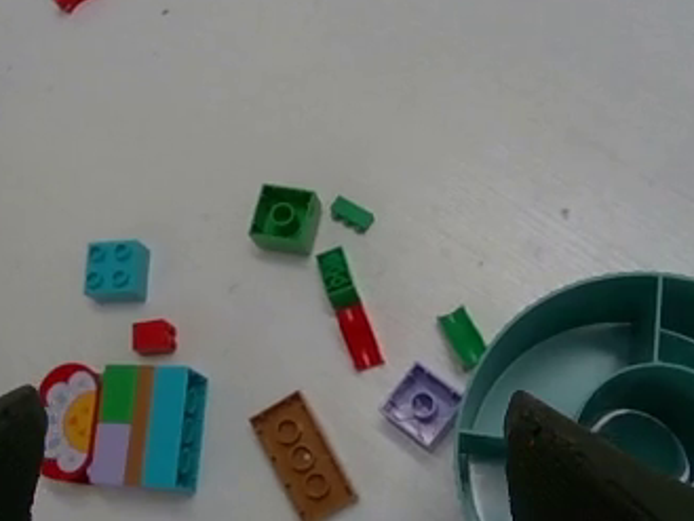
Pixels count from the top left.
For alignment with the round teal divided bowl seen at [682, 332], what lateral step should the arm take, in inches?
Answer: Right by 7 inches.
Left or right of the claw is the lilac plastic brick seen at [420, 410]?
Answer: Right.
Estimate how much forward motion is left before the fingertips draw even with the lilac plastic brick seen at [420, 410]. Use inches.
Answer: 6 inches.
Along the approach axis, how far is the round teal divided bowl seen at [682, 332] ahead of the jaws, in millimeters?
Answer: 156 millimeters.
